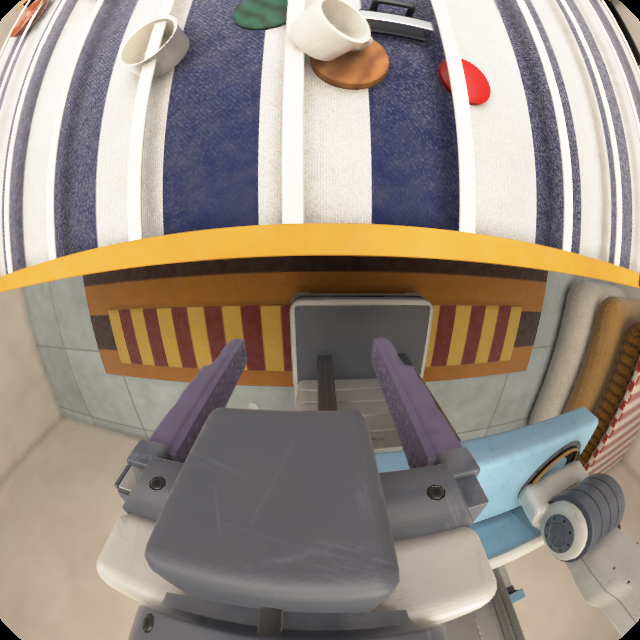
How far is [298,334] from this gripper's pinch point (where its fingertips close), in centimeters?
82.5

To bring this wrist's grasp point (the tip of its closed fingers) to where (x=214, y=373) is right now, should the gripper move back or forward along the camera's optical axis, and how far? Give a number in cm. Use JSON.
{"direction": "back", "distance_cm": 4.7}

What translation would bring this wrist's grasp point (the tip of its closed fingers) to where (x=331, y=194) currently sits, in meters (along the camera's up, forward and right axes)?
(0.177, 0.139, 0.022)

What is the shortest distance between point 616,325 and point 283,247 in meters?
1.690

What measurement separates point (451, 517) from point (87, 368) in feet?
6.842

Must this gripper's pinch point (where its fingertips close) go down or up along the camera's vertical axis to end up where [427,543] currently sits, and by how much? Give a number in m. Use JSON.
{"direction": "down", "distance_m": 0.024}

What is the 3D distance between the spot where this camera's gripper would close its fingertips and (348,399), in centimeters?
80.4

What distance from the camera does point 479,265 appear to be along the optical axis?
109.9cm

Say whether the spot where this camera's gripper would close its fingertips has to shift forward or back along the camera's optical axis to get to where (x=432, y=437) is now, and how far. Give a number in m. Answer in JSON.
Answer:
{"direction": "back", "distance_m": 0.089}

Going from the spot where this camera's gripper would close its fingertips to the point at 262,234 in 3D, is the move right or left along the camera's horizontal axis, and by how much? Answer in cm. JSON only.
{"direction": "left", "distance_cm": 5.6}

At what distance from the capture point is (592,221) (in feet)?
0.977

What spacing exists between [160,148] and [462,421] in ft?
6.087

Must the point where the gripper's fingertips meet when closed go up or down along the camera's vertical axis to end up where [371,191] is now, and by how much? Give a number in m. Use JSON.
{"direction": "up", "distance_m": 0.183}

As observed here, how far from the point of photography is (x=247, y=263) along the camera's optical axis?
1095 millimetres

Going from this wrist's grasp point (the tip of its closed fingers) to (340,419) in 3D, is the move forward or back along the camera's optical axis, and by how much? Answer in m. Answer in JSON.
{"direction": "back", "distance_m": 0.122}

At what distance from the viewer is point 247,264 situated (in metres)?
1.097

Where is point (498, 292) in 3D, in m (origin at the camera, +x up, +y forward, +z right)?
(0.142, 1.142, 0.920)

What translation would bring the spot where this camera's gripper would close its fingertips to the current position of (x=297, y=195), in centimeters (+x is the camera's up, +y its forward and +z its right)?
(15.4, 9.6, -1.7)

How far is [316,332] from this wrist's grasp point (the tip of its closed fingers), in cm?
82.0

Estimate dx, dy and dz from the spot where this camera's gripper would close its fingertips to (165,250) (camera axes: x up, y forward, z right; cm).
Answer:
(10.4, 10.9, -18.1)
